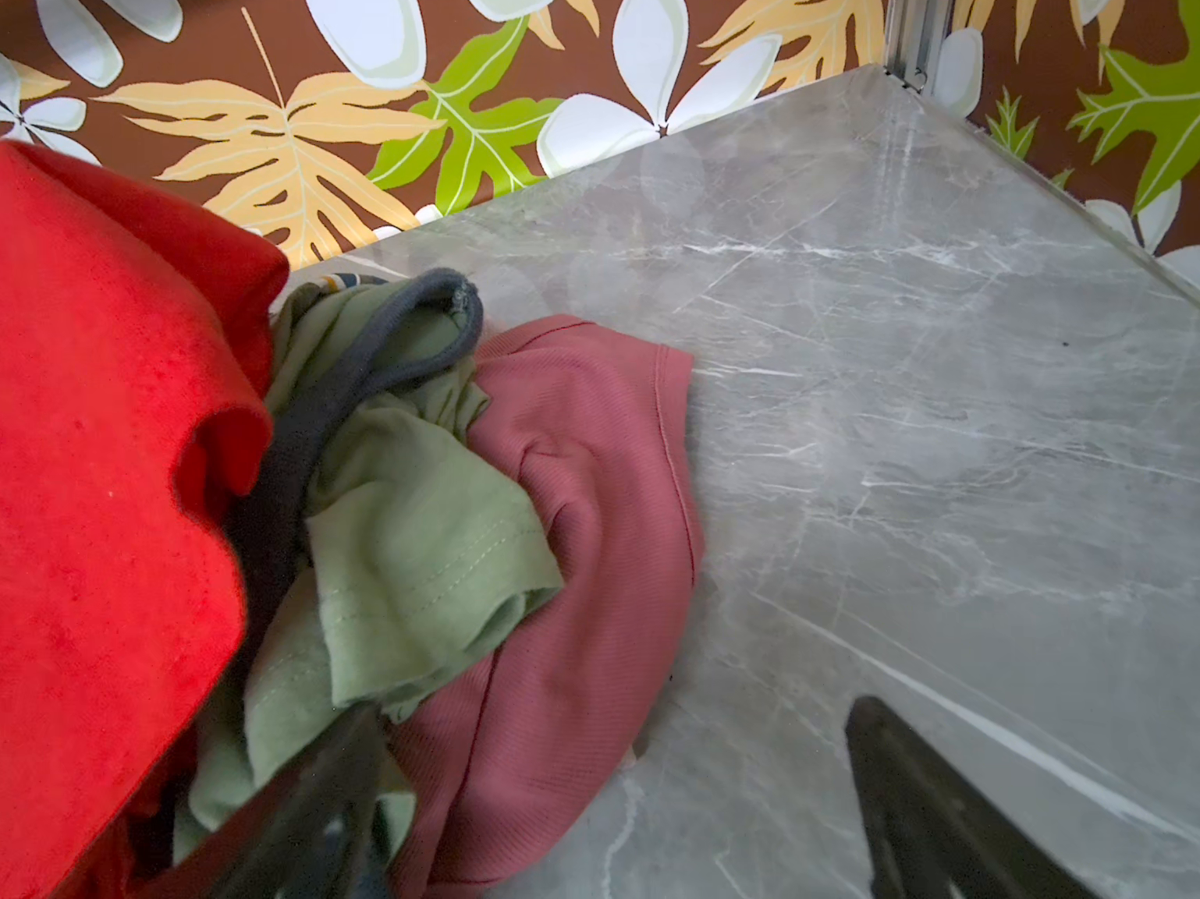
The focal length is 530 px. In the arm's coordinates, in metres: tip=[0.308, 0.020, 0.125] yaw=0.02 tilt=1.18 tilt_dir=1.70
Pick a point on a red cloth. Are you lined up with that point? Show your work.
Red cloth: pixel (68, 351)
Going straight down, the gripper lands at: (696, 809)
Gap right in the picture ≈ -0.092 m
Gap up in the picture ≈ 0.057 m
Picture right, in the arm's axes = (cos(yaw), sin(yaw)) = (cos(0.02), sin(0.02)) = (1.000, 0.020)
Picture up, in the arm's axes = (-sin(yaw), cos(yaw)) = (-0.020, 1.000)
Move = gap right × picture right + gap up × picture up = -0.092 × (1.000, 0.020) + 0.057 × (-0.020, 1.000) = (-0.093, 0.055) m
Goal = tip + move = (0.308, 0.020) + (-0.093, 0.055) = (0.215, 0.075) m
Distance to move = √((-0.093)² + 0.055²) = 0.108 m
Lined up (within 0.02 m)? 0.108 ≥ 0.02, so no
